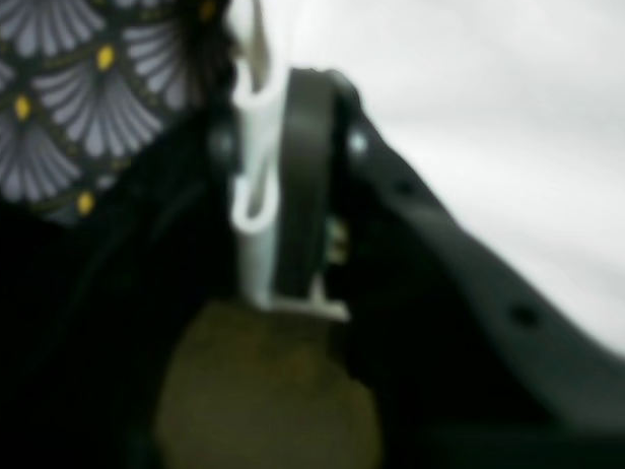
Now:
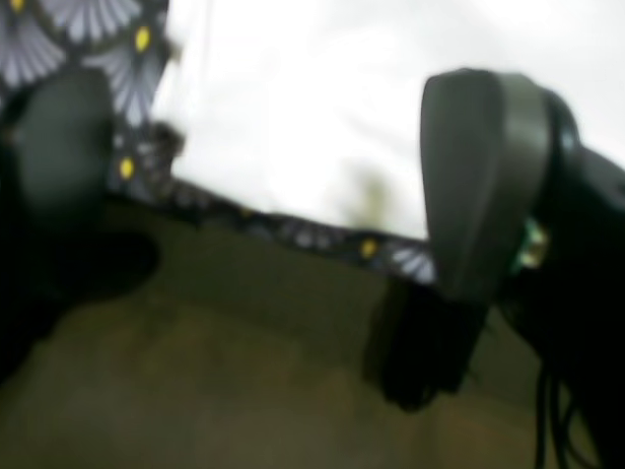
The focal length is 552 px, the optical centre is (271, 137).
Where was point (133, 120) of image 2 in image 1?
[92, 153]
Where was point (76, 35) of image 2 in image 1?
[26, 53]
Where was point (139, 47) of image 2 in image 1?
[100, 70]
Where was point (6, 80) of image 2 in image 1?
out of view
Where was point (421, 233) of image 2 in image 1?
hidden
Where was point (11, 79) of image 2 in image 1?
out of view
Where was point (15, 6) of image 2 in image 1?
out of view
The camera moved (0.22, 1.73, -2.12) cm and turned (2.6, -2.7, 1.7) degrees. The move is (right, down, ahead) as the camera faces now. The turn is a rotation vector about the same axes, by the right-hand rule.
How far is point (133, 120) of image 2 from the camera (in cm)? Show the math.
Same point in image 1: (92, 153)
Lens distortion: small
Without the rotation = (92, 153) rotated by (-2.6, 2.7, -1.7) degrees = (121, 183)
Parallax in y = 183 - 120 = 63 px
Pixels from centre = 183 - 137 = 46 px
Depth = (focal length × move down - pixels from centre × move ahead) / parallax = (552 × 1.73 - 46 × (-2.12)) / 63 = (954.96 - (-97.52)) / 63 = 1052.48 / 63 = 16.7 cm
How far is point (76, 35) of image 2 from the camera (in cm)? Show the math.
Same point in image 1: (26, 53)
Lens distortion: small
Without the rotation = (26, 53) rotated by (-2.6, 2.7, -1.7) degrees = (56, 87)
Parallax in y = 87 - 35 = 52 px
Pixels from centre = 87 - 137 = -50 px
Depth = (focal length × move down - pixels from centre × move ahead) / parallax = (552 × 1.73 - (-50) × (-2.12)) / 52 = (954.96 - 106) / 52 = 848.96 / 52 = 16.3 cm
